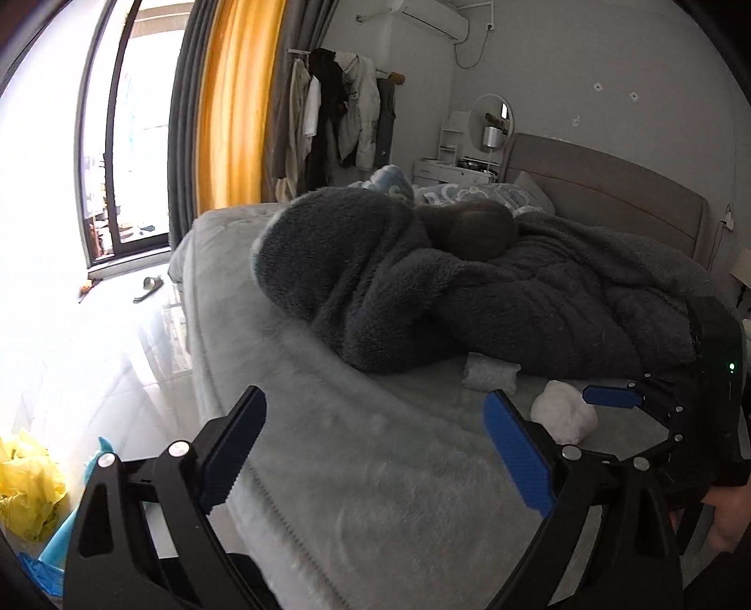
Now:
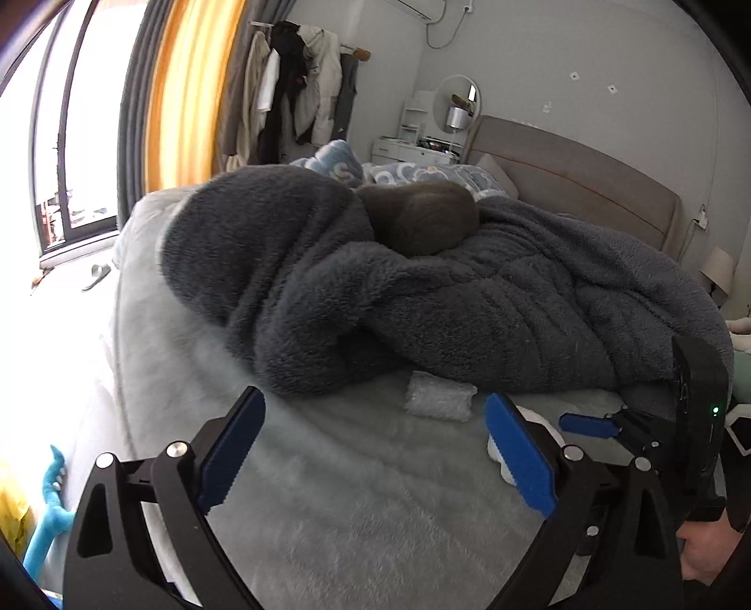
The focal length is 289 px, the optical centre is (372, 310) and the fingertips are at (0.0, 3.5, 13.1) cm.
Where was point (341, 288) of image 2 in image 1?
[418, 279]
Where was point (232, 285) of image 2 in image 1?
[324, 281]
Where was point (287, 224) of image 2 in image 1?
[369, 233]
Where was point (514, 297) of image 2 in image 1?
[549, 294]
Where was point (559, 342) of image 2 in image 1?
[588, 331]
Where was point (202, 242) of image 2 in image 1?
[299, 246]
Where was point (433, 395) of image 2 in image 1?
[486, 370]
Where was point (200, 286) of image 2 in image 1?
[296, 282]
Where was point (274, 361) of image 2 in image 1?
[363, 337]
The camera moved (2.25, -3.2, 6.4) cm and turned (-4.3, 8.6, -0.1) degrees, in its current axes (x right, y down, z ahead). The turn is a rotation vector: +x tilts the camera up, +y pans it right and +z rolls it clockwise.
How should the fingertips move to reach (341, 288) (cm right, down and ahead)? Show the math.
Match in image 1: (418, 279)
Lens distortion: small
With the camera's turn undone = (418, 279) rotated by (4.3, -8.6, 0.1) degrees = (375, 257)
Shift in x = 375 − 341 = 34 px
Pixels from centre = 375 − 372 = 3 px
Depth = (focal length × move right − pixels from centre × move ahead) ÷ shift = (289 × 2.25 − 3 × 6.4) ÷ 34 = (650.25 − 19.2) ÷ 34 = 631.05 ÷ 34 = 18.6 cm
Right of the camera = (x − centre x) × depth ÷ focal length = (341 − 372) × 18.6 ÷ 289 = -2.0 cm
Down from the camera = (y − centre y) × depth ÷ focal length = (288 − 310) × 18.6 ÷ 289 = -1.4 cm
From the fingertips = (right, down, depth) − fingertips = (-2.0, -1.4, 18.6) − (0.0, 3.5, 13.1) = (-2.0, -4.9, 5.5) cm
Between the fingers? no
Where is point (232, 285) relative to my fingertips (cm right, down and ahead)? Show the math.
Match in image 1: (324, 281)
Lens distortion: too large to triangulate
Depth by eye ≈ 21.8 cm
Right of the camera ≈ -11.6 cm
Down from the camera ≈ -2.1 cm
From the fingertips = (right, down, depth) − fingertips = (-11.6, -2.1, 21.8) − (0.0, 3.5, 13.1) = (-11.6, -5.6, 8.7) cm
Between the fingers? no
